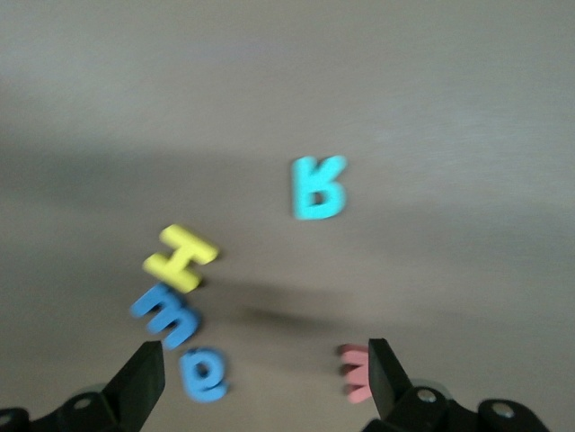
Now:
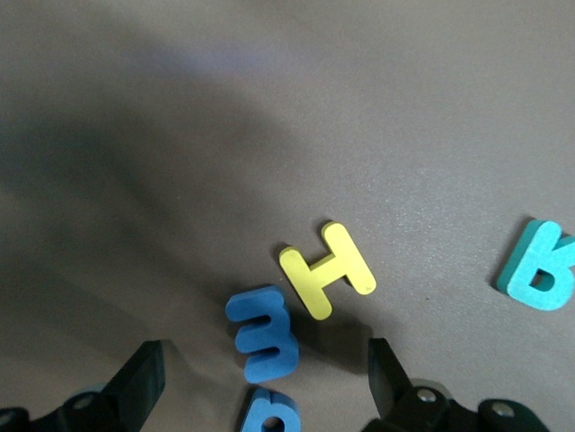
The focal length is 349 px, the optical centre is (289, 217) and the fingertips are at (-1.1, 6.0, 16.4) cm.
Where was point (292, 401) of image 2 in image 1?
[211, 348]
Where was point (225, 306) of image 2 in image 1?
[131, 308]
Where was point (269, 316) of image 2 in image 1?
[166, 302]
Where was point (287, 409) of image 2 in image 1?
[207, 354]
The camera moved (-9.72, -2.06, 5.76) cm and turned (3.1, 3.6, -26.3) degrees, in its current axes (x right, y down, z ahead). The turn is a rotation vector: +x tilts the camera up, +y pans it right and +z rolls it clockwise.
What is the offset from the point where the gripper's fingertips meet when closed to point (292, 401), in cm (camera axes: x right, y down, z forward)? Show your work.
Match in image 1: (211, 348)
Lens distortion: small
With the camera's turn undone = (211, 348) rotated by (-3.1, -3.6, 26.3) degrees = (130, 317)
Parallax in x = 130 − 292 = -162 px
Pixels from centre = 130 − 289 = -159 px
Depth = (focal length × move right − pixels from centre × move ahead) / parallax = (349 × (-9.72) − (-159) × 5.76) / (-162) = (-3392.28 − (-915.84)) / (-162) = -2476.44 / (-162) = 15.3 cm
Right of the camera = (x − centre x) × depth / focal length = (292 − 289) × 15.3 / 349 = 0.1 cm
Down from the camera = (y − centre y) × depth / focal length = (401 − 217) × 15.3 / 349 = 8.1 cm
Offset = (right, down, depth) − fingertips = (0.1, 8.1, 15.3) − (-1.1, 6.0, 16.4) = (1.2, 2.1, -1.1) cm
Between the fingers? no
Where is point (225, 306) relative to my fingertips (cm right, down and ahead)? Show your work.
Match in image 1: (131, 308)
Lens distortion: small
With the camera's turn undone = (131, 308) rotated by (-3.1, -3.6, 26.3) degrees = (73, 243)
Parallax in x = 73 − 225 = -152 px
Pixels from centre = 73 − 289 = -216 px
Depth = (focal length × move right − pixels from centre × move ahead) / parallax = (349 × (-9.72) − (-216) × 5.76) / (-152) = (-3392.28 − (-1244.16)) / (-152) = -2148.12 / (-152) = 14.1 cm
Right of the camera = (x − centre x) × depth / focal length = (225 − 289) × 14.1 / 349 = -2.6 cm
Down from the camera = (y − centre y) × depth / focal length = (306 − 217) × 14.1 / 349 = 3.6 cm
Offset = (right, down, depth) − fingertips = (-2.6, 3.6, 14.1) − (-1.1, 6.0, 16.4) = (-1.5, -2.4, -2.3) cm
Between the fingers? no
